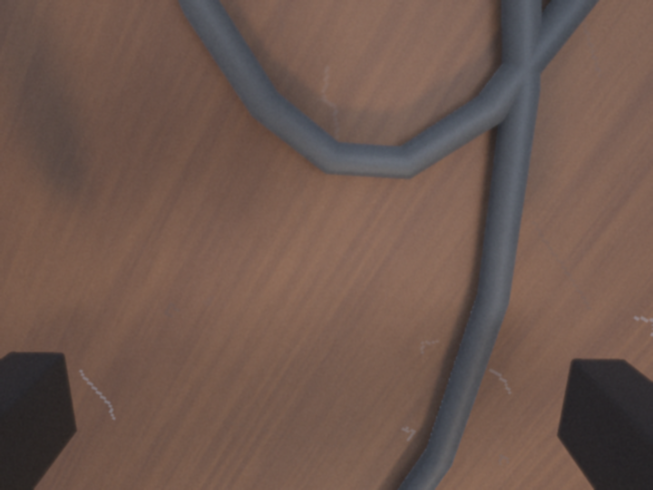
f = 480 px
the point at column 110, row 271 vertical misalignment, end effector frame: Up: 0.012 m
the point at column 336, row 251 vertical misalignment, end effector frame: Up: 0.016 m
the point at column 169, row 326 along-axis offset from the jaw tips: 0.027 m
the point at column 110, row 271 lateral side relative to the gripper: Left
the point at column 336, row 251 z-depth: 0.098 m
the point at column 169, row 326 left/right of gripper: Left
